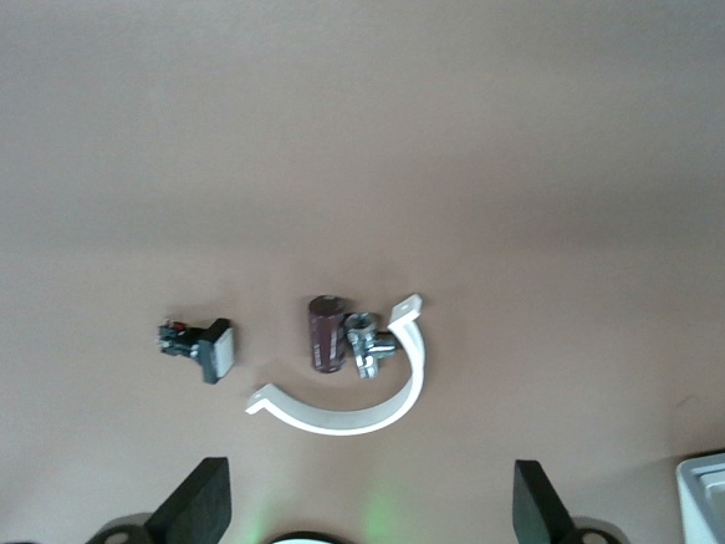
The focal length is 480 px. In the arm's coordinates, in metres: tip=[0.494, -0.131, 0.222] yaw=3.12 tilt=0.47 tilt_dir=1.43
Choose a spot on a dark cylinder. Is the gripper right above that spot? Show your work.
Dark cylinder: at (327, 308)
Where the gripper would land: (405, 226)
Error right in the image ≈ -0.062 m
Error up in the image ≈ -0.065 m
Image right, in the arm's axes = (cos(yaw), sin(yaw)) = (cos(3.12), sin(3.12)) = (-1.000, 0.022)
Image up, in the arm's axes = (-sin(yaw), cos(yaw)) = (-0.022, -1.000)
Move = error right × image right + error up × image up = -0.062 × (-1.000, 0.022) + (-0.065) × (-0.022, -1.000) = (0.063, 0.064) m
Goal = tip + move = (0.494, -0.131) + (0.063, 0.064) = (0.557, -0.067) m
Length of the move = √(0.063² + 0.064²) = 0.090 m
Lined up (within 0.02 m)? 0.090 ≥ 0.02, so no
